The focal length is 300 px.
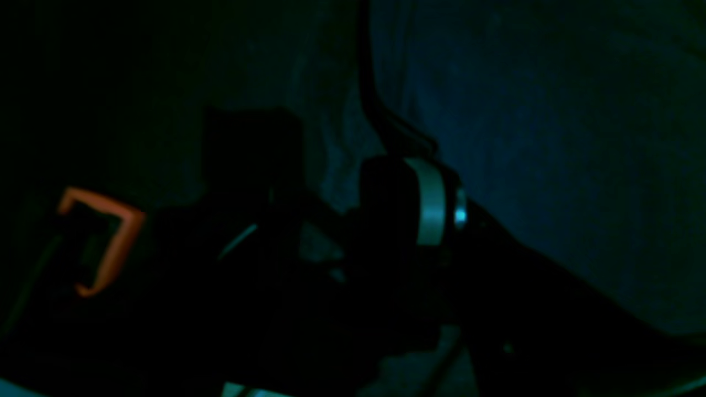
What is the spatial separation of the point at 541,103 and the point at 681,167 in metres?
0.081

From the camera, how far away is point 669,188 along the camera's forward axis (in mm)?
151

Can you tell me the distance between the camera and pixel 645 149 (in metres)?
0.152

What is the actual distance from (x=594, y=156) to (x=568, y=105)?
3.0cm

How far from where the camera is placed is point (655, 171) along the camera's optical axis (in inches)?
5.95

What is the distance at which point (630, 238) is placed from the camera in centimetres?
14.9

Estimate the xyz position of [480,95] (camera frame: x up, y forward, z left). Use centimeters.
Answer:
(5.4, 15.1, -6.1)

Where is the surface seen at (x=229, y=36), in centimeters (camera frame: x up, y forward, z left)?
(7.5, 13.5, 5.9)

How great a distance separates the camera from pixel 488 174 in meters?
0.148

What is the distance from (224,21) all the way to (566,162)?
177 mm

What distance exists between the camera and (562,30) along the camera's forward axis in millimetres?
154

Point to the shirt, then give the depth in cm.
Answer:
[552, 138], 15.1 cm

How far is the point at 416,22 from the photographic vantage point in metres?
0.150

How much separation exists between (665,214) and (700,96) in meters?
0.068

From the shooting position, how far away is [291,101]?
0.136 metres
